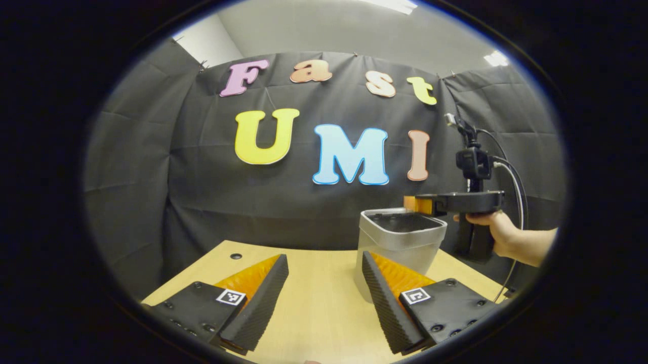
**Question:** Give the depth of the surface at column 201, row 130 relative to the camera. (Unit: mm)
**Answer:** ~683 millimeters

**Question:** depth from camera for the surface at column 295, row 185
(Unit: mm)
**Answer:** ~757 millimeters

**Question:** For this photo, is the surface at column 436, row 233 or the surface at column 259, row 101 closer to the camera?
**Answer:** the surface at column 436, row 233

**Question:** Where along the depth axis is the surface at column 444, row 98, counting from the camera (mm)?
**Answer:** ~731 millimeters

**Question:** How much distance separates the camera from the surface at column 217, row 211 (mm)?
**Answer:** ~730 millimeters

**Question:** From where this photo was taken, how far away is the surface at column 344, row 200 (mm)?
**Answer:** ~783 millimeters

